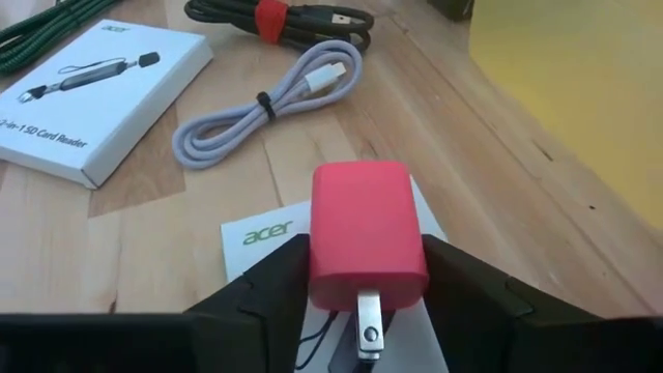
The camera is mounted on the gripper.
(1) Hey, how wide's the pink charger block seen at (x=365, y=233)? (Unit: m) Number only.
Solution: 0.03
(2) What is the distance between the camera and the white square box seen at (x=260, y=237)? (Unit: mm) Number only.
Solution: 132
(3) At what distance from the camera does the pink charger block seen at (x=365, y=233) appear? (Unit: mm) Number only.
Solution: 94
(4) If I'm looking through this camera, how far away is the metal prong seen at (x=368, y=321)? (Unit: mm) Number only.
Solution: 90
